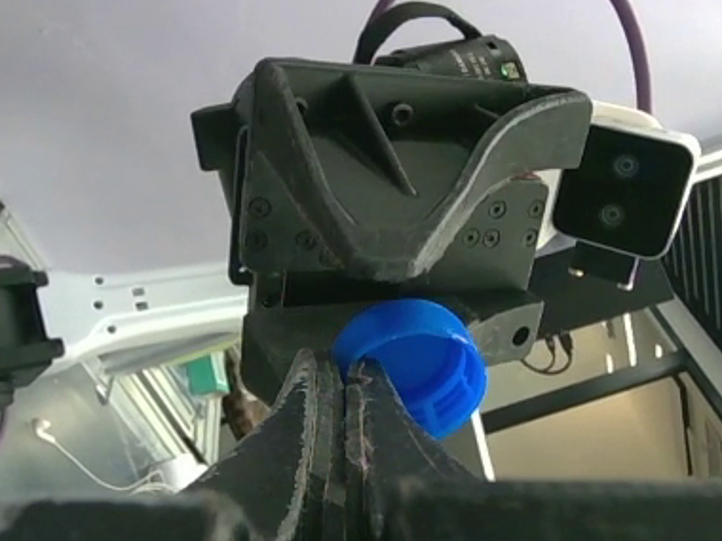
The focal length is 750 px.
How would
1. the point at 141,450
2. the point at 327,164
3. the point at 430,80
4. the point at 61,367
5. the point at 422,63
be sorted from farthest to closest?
the point at 141,450 > the point at 61,367 > the point at 422,63 > the point at 430,80 > the point at 327,164

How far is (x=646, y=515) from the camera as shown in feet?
0.11

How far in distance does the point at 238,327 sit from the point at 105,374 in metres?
0.37

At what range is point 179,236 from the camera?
0.83 meters

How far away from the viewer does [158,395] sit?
3.260ft

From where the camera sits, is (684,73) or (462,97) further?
(684,73)

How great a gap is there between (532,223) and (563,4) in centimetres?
54.5

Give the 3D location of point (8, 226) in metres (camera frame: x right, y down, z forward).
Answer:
(-0.364, -0.045, 0.766)

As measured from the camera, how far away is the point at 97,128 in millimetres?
736

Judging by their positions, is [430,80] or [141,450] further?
[141,450]

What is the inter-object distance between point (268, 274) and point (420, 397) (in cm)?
9.6

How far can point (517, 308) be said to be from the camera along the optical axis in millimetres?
243

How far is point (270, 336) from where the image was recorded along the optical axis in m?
0.20

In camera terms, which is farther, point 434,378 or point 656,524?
point 434,378

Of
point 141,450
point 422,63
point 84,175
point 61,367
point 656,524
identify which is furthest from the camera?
point 141,450

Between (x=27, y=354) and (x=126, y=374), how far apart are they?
47.0 centimetres

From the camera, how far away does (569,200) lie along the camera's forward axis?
274 millimetres

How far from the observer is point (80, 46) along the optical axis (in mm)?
680

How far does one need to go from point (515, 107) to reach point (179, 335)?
0.38 metres

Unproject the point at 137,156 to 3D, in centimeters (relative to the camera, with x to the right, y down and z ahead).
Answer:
(-22.9, -11.7, 76.2)

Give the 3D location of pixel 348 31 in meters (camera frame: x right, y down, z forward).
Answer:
(-0.012, -0.228, 0.710)

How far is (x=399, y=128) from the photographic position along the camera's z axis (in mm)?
208

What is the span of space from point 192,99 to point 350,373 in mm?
653
